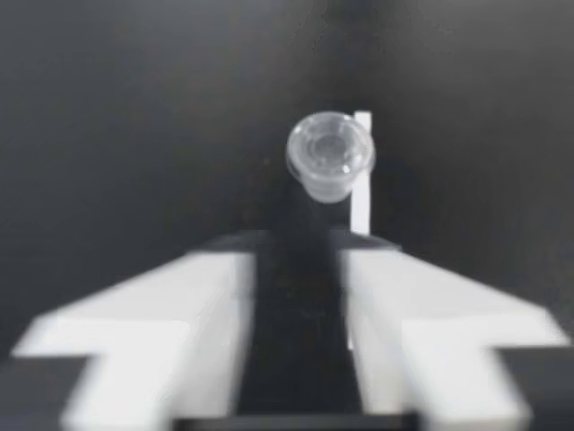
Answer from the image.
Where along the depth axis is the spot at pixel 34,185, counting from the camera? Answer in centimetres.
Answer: The spot at pixel 34,185 sits 31.8 cm from the camera.
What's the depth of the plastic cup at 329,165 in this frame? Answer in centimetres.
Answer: The plastic cup at 329,165 lies at roughly 27.9 cm from the camera.
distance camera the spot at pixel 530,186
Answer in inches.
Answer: The distance from the camera to the spot at pixel 530,186 is 12.2 in.
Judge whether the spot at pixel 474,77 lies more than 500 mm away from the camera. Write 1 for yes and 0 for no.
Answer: 0
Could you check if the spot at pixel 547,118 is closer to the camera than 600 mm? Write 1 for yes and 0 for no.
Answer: 1
